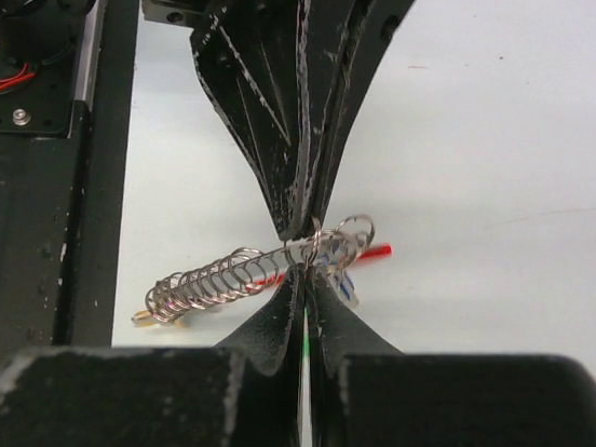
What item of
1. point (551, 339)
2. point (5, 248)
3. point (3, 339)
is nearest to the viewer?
point (3, 339)

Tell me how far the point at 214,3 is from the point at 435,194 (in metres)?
0.34

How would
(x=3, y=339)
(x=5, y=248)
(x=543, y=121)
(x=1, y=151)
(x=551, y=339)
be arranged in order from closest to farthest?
(x=3, y=339) < (x=5, y=248) < (x=1, y=151) < (x=551, y=339) < (x=543, y=121)

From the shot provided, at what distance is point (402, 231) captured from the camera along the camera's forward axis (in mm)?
414

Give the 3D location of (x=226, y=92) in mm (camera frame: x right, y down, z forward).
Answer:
(-28, -52, 169)

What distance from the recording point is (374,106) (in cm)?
46.8

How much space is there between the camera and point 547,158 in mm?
482

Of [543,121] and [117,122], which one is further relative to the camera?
[543,121]

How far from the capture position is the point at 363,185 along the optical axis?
0.43 metres

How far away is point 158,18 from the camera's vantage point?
6.25 inches

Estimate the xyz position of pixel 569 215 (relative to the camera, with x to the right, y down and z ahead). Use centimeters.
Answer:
(30.1, -0.9, 45.6)

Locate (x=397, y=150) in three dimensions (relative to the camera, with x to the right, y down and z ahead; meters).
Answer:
(0.107, -0.078, 0.450)

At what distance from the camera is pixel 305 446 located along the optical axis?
0.10 metres

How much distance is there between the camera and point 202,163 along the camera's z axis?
1.319 ft

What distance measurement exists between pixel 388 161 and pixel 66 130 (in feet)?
1.01

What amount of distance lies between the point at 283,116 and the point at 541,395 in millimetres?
134

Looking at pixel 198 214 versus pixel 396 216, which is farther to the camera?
pixel 396 216

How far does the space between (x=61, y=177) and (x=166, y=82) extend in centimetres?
14.0

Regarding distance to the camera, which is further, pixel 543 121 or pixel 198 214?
pixel 543 121

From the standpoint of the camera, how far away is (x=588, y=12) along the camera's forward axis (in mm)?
595

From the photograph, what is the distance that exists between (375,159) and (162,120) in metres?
0.22

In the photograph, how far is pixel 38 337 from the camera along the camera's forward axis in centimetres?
31.7

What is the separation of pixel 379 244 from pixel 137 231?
220 mm
